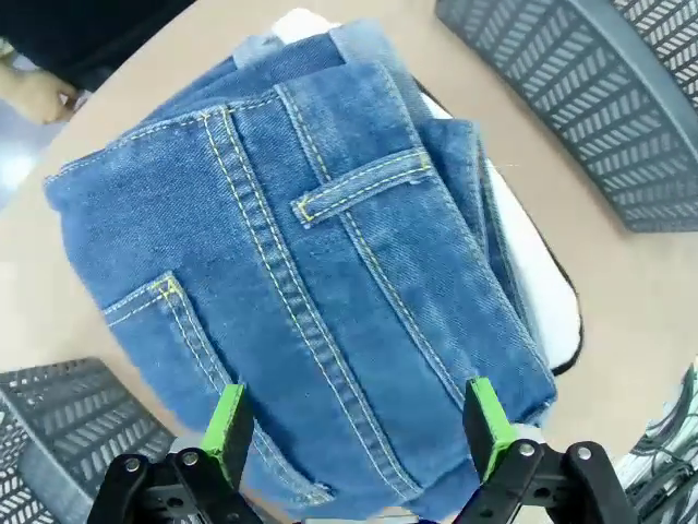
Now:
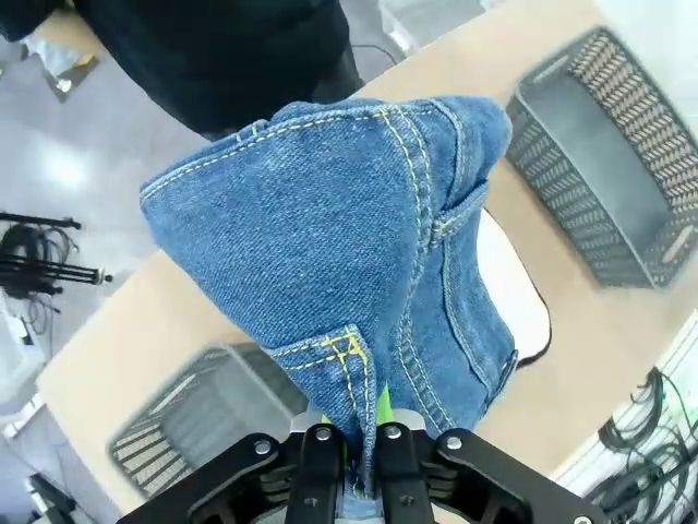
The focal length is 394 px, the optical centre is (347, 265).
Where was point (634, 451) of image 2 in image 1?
[660, 450]
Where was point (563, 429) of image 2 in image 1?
hidden
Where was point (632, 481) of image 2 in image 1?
[658, 488]
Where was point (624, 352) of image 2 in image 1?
[665, 331]
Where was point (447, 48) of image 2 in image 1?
out of view
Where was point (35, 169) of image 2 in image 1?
out of view
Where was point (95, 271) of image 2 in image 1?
hidden
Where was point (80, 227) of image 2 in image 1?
hidden
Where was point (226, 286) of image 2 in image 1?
moved
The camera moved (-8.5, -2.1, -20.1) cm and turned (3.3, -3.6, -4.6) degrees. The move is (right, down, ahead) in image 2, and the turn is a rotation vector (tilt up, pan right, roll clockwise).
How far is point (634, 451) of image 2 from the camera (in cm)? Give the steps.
Match in image 1: (660, 450)
Lens distortion: too large to triangulate
Depth ≈ 57.9 cm
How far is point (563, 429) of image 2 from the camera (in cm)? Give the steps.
Match in image 1: hidden, so can't triangulate
Depth ≈ 46.3 cm
